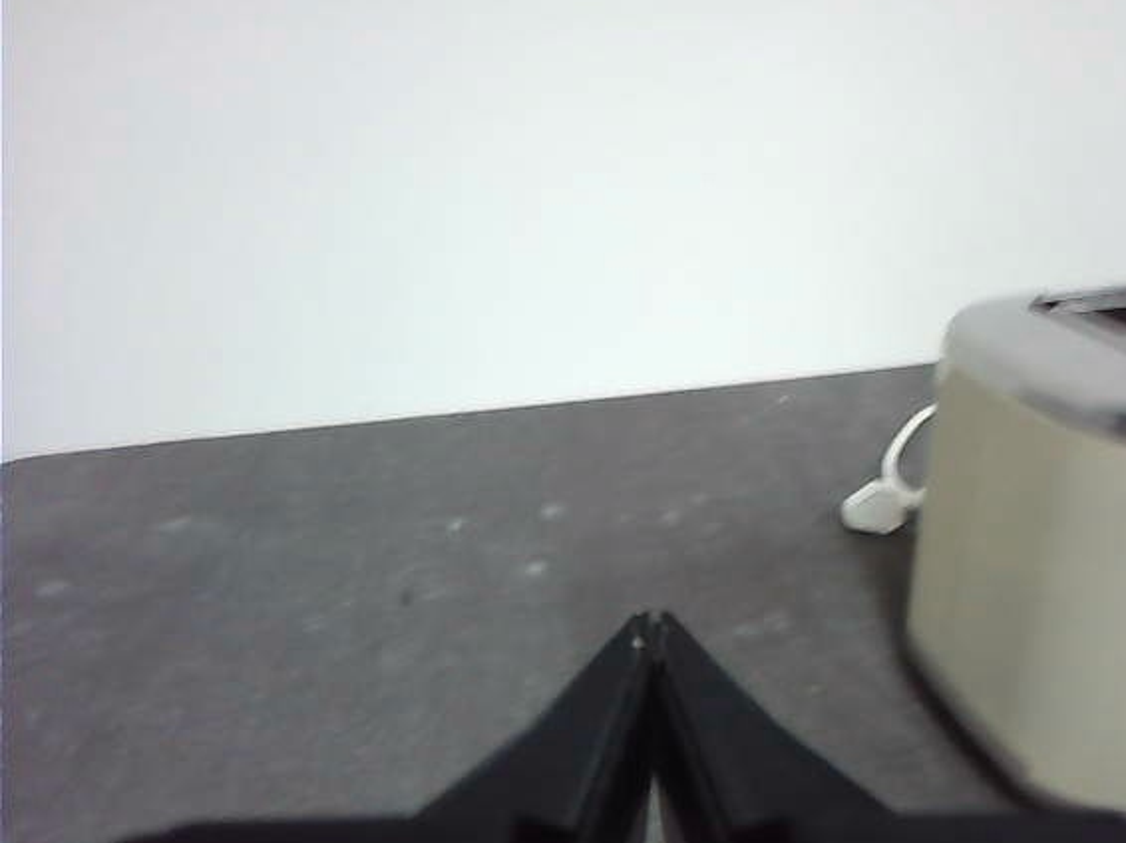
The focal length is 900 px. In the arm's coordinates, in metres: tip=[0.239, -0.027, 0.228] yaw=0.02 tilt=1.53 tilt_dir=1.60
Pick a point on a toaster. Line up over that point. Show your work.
Toaster: pixel (1089, 617)
Spot straight below the gripper: below the image
Offset right in the image ≈ 0.151 m
Offset up in the image ≈ 0.173 m
Image right, in the arm's axes = (cos(yaw), sin(yaw)) = (cos(0.02), sin(0.02)) = (1.000, 0.020)
Image up, in the arm's axes = (-sin(yaw), cos(yaw)) = (-0.020, 1.000)
Move = offset right · image right + offset up · image up = 0.151 · (1.000, 0.020) + 0.173 · (-0.020, 1.000) = (0.148, 0.176) m
New position = tip + move = (0.239, -0.027) + (0.148, 0.176) = (0.387, 0.149) m
Length of the move = √(0.148² + 0.176²) = 0.230 m
Lined up already (within 0.02 m)? 0.230 ≥ 0.02, so no
